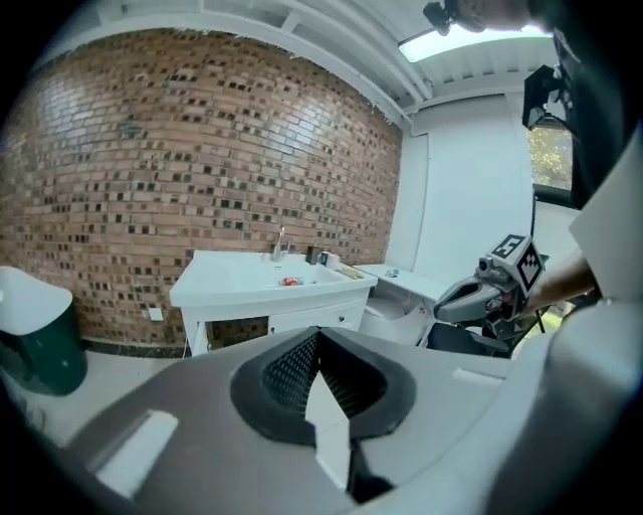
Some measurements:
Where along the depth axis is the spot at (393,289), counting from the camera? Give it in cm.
Around 159 centimeters
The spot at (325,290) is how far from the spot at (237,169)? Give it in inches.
Around 34 inches
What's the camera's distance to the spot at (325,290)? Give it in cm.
Around 69 centimeters
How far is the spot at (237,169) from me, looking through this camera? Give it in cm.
Around 77 centimeters
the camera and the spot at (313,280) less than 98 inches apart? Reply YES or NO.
YES
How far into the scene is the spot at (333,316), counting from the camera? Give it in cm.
Around 83 centimeters
